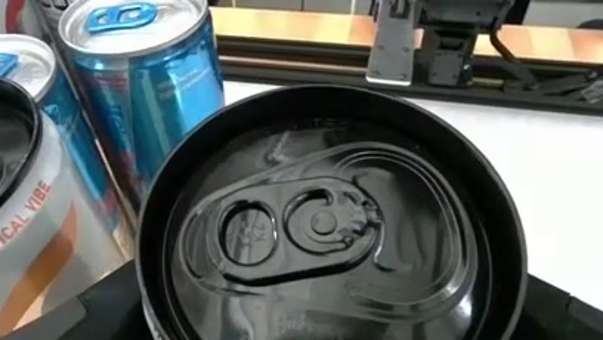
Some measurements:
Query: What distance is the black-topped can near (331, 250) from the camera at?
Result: about 79 mm
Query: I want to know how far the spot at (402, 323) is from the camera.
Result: about 74 mm
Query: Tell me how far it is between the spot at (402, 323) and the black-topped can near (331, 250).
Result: about 15 mm
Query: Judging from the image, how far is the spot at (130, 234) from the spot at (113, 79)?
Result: about 80 mm
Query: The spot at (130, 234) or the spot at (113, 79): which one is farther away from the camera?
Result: the spot at (130, 234)
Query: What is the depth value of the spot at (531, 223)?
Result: about 449 mm
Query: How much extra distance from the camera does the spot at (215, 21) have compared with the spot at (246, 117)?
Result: about 597 mm
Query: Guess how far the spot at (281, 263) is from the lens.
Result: about 78 mm
